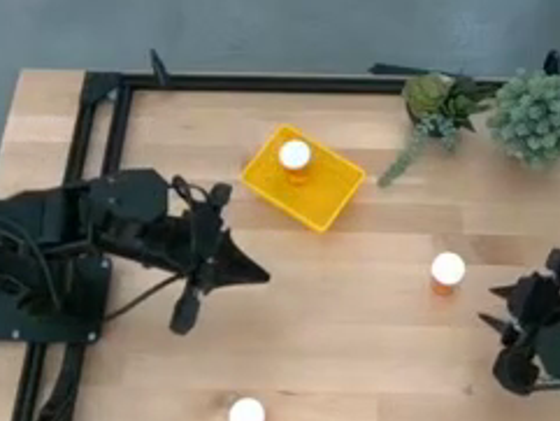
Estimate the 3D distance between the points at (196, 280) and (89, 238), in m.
0.129
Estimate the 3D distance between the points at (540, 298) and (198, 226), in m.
0.405
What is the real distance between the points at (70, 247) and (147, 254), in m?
0.084
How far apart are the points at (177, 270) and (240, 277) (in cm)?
7.3
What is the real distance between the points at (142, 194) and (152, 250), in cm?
9.0
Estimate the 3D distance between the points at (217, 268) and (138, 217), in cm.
13.2
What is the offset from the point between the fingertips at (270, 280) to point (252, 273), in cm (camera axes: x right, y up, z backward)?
-2.0, 1.0, 1.8
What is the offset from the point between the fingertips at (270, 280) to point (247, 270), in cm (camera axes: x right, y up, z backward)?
-2.8, 1.2, 0.3
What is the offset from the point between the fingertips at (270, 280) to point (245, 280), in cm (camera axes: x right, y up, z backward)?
-2.8, 0.2, 2.1
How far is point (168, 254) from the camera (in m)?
0.831
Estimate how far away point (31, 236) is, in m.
0.781
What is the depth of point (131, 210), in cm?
75.8
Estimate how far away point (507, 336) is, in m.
0.932
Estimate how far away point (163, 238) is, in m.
0.839
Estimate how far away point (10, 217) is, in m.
0.783
